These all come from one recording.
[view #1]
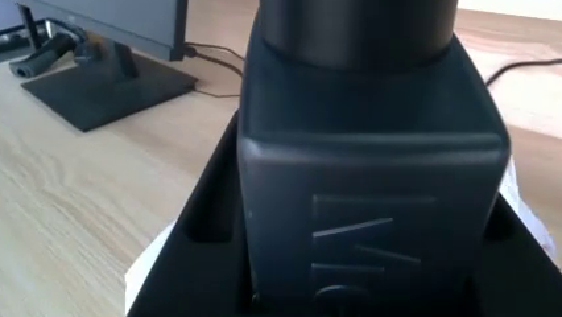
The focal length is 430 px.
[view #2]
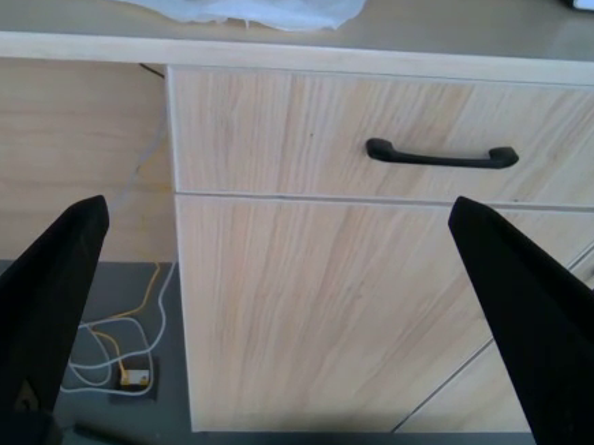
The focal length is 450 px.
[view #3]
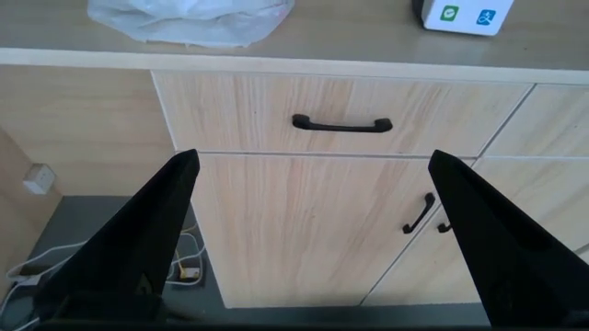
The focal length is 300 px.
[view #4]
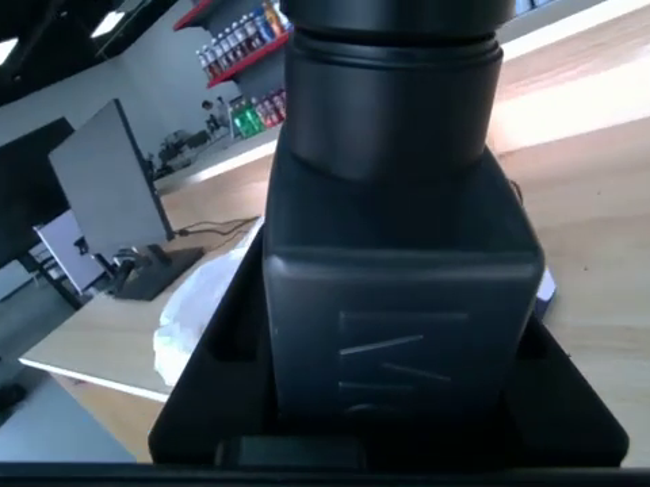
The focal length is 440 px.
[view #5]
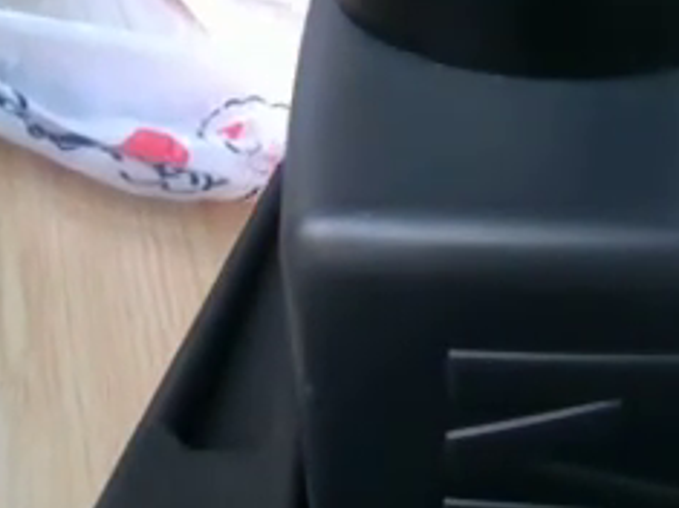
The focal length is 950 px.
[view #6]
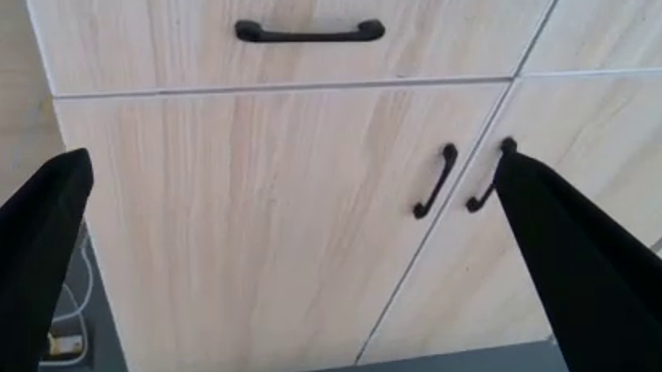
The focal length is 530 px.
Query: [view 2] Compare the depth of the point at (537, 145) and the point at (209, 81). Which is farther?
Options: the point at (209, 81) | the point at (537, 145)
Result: the point at (537, 145)
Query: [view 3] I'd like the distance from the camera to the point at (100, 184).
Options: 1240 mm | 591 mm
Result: 1240 mm
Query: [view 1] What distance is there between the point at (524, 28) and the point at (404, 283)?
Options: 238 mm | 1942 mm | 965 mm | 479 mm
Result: 479 mm
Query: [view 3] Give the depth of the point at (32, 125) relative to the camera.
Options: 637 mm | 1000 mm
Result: 1000 mm
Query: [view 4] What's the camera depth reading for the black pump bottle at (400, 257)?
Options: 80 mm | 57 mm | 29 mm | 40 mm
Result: 57 mm
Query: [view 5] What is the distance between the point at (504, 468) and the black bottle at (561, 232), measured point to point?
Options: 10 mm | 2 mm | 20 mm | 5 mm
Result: 20 mm
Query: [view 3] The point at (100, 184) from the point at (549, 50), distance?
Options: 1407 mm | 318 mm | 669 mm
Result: 1407 mm
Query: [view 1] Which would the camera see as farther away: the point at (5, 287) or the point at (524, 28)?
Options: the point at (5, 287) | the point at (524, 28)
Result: the point at (524, 28)
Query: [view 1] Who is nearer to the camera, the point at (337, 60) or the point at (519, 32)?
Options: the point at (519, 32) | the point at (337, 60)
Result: the point at (337, 60)
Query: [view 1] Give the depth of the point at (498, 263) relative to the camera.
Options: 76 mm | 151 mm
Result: 76 mm
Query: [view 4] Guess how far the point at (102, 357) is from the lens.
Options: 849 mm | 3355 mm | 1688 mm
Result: 849 mm
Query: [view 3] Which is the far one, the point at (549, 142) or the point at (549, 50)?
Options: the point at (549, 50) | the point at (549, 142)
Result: the point at (549, 142)
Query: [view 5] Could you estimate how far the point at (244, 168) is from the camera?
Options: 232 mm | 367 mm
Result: 367 mm
